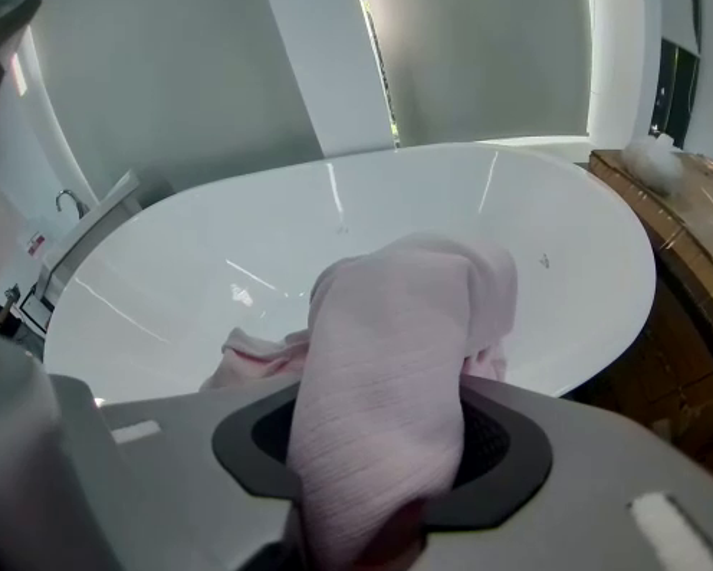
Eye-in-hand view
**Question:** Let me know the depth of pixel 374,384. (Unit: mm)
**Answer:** 69mm.

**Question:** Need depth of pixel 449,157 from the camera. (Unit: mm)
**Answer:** It's about 438mm away.

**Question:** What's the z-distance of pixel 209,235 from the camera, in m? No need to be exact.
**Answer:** Roughly 0.66m from the viewpoint.

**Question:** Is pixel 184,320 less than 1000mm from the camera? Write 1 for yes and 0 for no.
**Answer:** 1

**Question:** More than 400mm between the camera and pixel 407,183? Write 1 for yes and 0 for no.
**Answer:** 1

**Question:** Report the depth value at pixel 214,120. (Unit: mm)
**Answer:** 599mm, roughly.

